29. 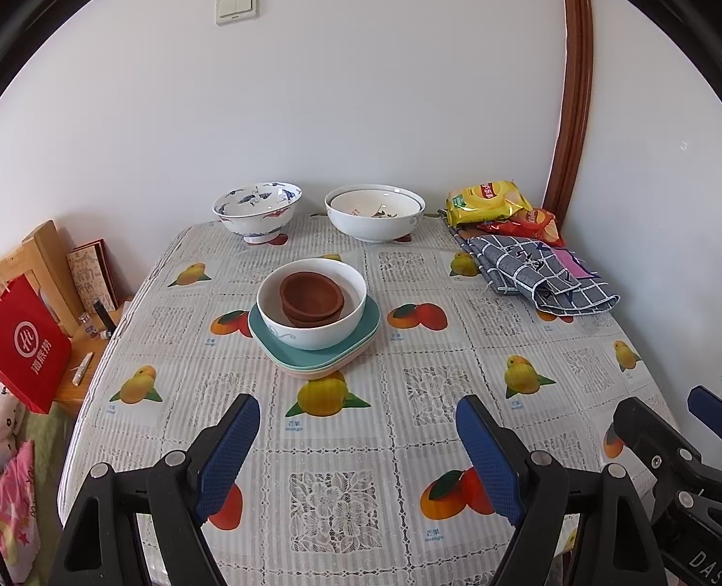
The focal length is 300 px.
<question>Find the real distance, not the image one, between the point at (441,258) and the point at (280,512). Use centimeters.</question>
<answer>45.8</answer>
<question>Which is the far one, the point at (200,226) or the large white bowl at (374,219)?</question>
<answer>point at (200,226)</answer>
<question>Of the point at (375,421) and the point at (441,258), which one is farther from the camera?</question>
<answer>point at (441,258)</answer>
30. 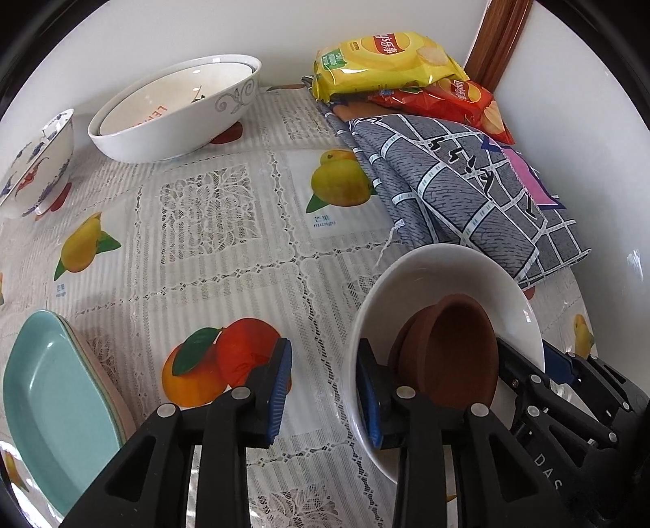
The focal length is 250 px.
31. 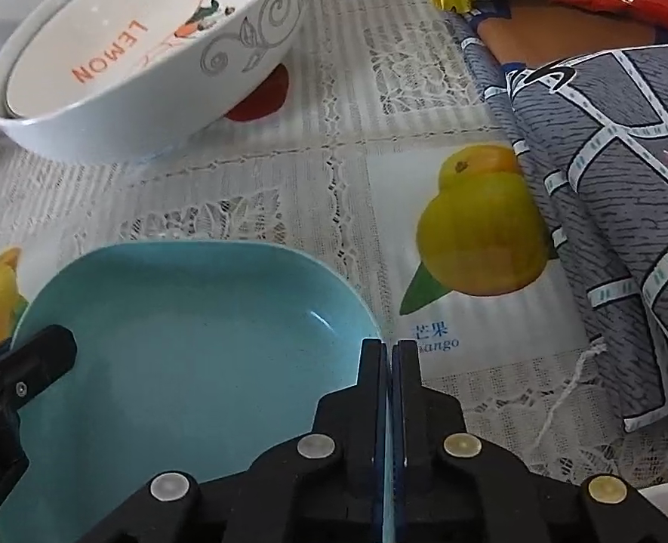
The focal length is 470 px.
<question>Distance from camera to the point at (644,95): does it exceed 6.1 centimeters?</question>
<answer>yes</answer>
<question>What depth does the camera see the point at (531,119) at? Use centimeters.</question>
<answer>14.4</answer>
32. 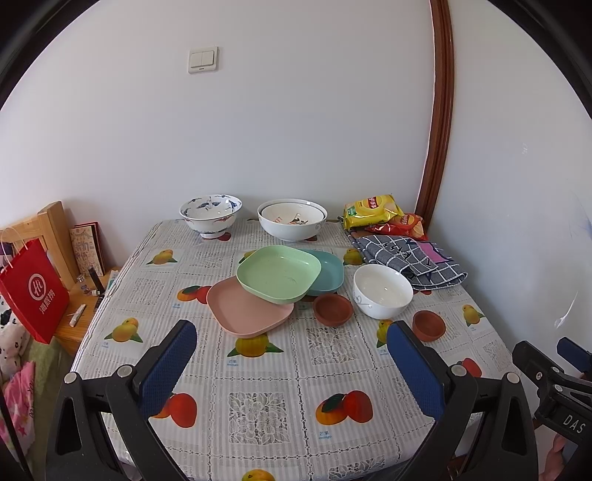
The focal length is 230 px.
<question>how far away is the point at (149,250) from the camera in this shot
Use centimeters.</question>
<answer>53.8</answer>
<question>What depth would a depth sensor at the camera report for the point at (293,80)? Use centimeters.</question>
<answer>52.0</answer>
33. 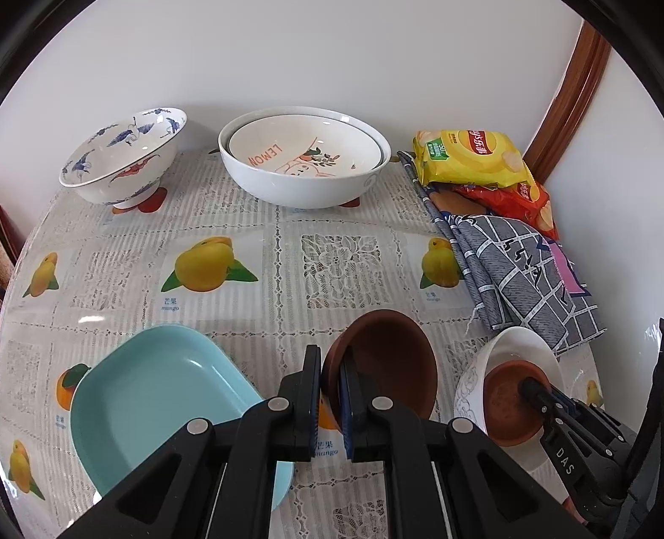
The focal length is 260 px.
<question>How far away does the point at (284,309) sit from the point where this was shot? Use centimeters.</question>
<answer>21.3</answer>
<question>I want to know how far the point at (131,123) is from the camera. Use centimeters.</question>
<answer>25.0</answer>
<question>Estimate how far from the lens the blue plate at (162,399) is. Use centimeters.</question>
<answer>13.7</answer>
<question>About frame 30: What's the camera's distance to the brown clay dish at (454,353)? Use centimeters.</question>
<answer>11.9</answer>
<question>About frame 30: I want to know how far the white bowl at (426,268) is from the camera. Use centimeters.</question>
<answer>11.6</answer>
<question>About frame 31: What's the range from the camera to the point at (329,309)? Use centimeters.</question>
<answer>15.2</answer>
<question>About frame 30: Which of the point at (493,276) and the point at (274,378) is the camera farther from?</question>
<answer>point at (493,276)</answer>
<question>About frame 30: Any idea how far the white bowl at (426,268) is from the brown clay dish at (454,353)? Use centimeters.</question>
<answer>5.0</answer>
